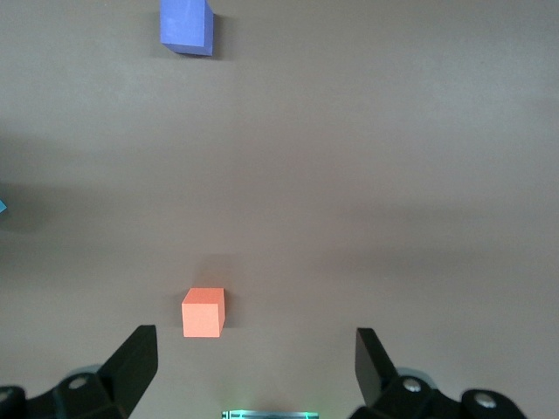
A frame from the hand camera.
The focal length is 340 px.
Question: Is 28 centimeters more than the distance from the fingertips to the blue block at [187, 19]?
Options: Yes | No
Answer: No

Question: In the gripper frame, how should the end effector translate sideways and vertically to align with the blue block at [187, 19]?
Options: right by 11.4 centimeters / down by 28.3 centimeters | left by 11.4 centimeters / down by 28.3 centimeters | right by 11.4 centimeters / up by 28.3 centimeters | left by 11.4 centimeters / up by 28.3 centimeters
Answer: left by 11.4 centimeters / up by 28.3 centimeters

